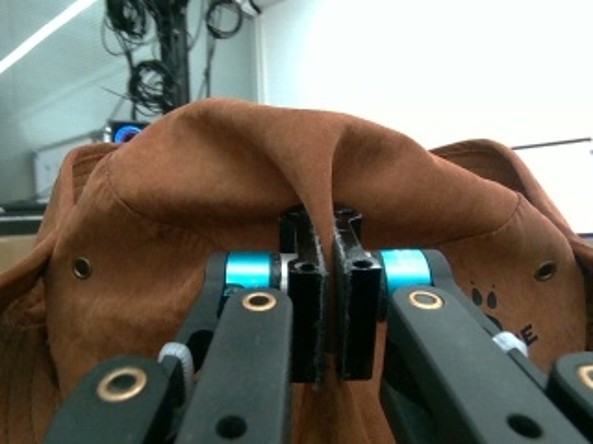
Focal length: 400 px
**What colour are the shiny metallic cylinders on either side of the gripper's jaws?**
Bright blue

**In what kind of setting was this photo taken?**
Indoors, in a room with pale walls

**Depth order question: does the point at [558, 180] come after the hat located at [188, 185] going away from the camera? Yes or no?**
Yes

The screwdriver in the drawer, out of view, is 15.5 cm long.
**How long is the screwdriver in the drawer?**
The screwdriver in the drawer is 15.5 cm long.

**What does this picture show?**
A black robotic gripper is pinching a fold of a brown fabric hat in an indoor room with cables hanging in the background.

